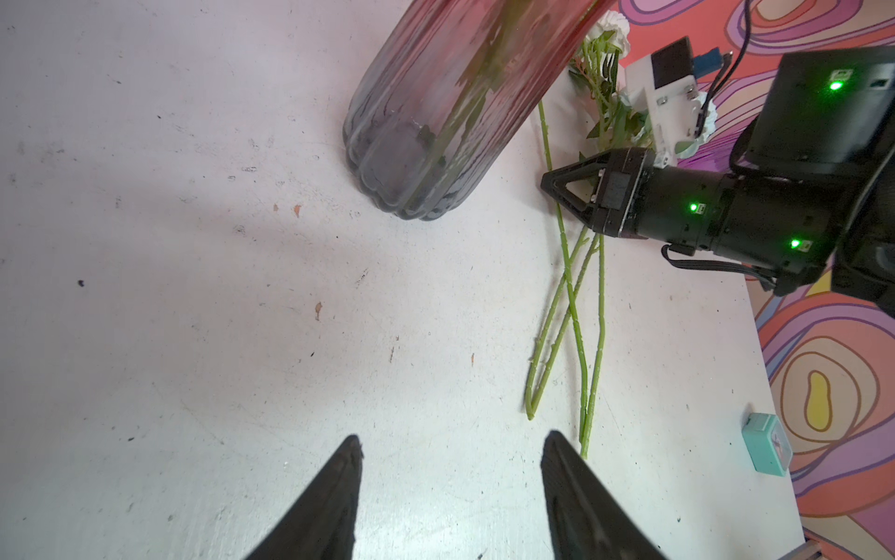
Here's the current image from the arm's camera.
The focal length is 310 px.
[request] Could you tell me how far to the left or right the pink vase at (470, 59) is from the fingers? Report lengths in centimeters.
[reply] It comes to 1 centimeter to the right.
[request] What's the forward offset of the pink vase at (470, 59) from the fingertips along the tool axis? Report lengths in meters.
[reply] Roughly 0.10 meters ahead of the tips.
